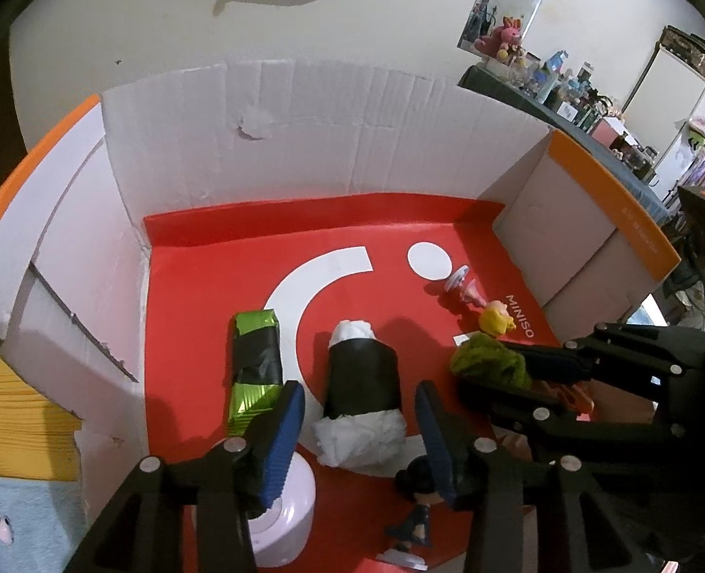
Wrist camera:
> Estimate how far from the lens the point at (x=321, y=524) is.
roughly 9.5 centimetres
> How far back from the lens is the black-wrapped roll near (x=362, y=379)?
roughly 12.1 centimetres
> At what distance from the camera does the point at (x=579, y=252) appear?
roughly 16.1 centimetres
